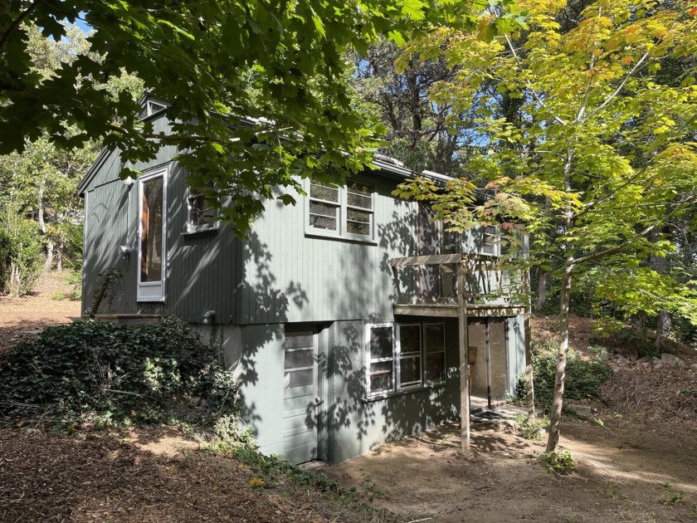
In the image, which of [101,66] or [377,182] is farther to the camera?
[377,182]

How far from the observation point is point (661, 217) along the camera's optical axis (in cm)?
788

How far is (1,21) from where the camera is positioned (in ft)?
9.71

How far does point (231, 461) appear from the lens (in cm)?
599

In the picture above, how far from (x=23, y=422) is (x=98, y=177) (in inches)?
296

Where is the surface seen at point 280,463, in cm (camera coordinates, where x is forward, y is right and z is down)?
(656, -97, 290)

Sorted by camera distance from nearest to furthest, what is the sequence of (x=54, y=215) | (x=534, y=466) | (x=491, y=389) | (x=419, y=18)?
(x=419, y=18)
(x=534, y=466)
(x=491, y=389)
(x=54, y=215)

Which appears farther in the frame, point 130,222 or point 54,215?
point 54,215

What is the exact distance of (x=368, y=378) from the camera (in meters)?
9.52

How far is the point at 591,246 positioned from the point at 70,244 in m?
24.2

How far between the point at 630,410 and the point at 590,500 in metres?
7.04

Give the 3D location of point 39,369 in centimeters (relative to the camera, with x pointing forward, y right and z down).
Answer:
(603, -408, 143)

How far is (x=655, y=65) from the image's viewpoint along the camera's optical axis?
7.28 meters

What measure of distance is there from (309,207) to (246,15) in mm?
5914

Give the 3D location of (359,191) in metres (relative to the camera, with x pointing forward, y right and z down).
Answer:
(9.78, 0.24, -1.50)

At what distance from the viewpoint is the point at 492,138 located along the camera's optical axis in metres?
9.05

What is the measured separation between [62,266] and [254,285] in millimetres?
23261

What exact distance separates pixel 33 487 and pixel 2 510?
1.45 ft

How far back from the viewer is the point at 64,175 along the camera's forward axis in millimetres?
21906

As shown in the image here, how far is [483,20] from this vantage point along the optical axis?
5023 millimetres

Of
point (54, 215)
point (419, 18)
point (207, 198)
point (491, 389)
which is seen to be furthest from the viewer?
point (54, 215)

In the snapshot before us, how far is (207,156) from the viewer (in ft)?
16.1

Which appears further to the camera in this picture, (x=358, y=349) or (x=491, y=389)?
(x=491, y=389)
